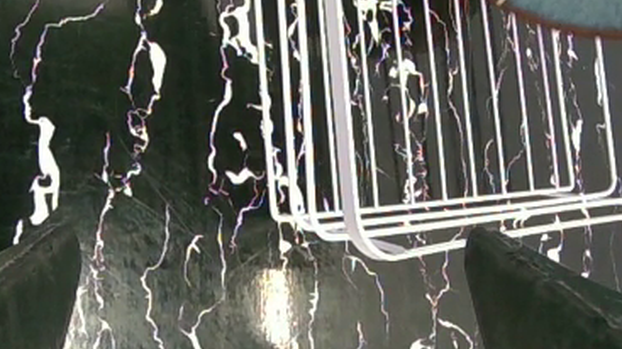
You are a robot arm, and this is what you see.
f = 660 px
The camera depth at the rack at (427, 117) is 0.464 m.
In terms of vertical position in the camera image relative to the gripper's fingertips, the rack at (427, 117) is further up.
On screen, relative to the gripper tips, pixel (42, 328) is lower.
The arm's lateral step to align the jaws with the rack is 0.100 m right.
